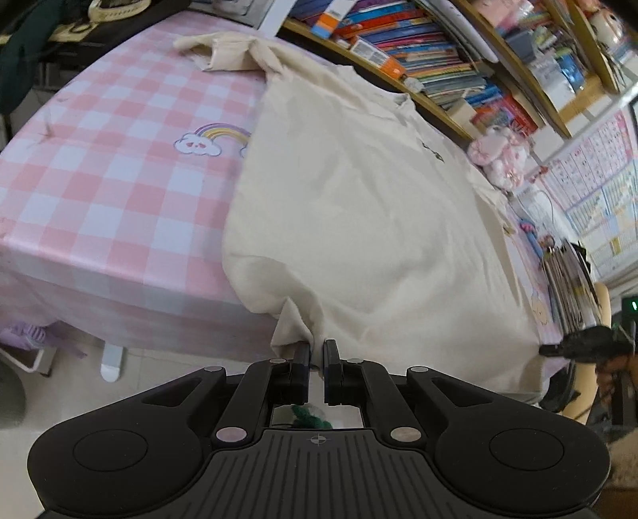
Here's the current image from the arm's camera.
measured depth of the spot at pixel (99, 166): 16 cm
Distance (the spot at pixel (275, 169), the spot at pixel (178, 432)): 24 cm
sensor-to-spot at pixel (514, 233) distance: 64 cm
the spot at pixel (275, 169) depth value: 25 cm
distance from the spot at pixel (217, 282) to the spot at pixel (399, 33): 74 cm
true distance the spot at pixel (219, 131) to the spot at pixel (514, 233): 71 cm
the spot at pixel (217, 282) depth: 18 cm
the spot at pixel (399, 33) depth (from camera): 53 cm
